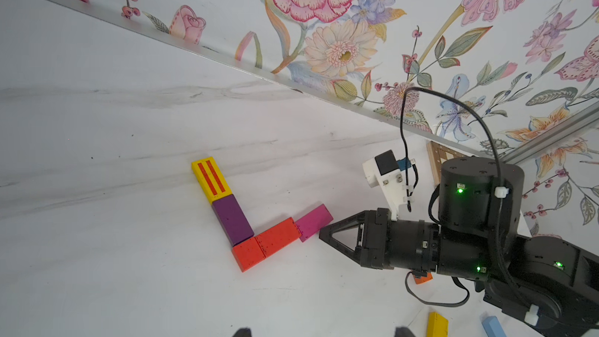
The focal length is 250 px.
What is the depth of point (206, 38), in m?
0.44
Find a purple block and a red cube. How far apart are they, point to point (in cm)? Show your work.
Purple block: at (232, 220), depth ≈ 32.0 cm
Red cube: at (248, 254), depth ≈ 31.0 cm
Offset in the image plane ≈ 4.4 cm
Depth offset = 32.0 - 31.0 = 1.0 cm
Distance = √(offset in the image plane² + depth offset²) = √(4.4² + 1.0²) = 4.5 cm
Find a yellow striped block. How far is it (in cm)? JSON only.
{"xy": [210, 179], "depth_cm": 32.8}
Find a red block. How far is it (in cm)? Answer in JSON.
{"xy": [279, 237], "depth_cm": 33.9}
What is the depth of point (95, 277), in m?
0.25
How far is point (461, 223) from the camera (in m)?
0.24
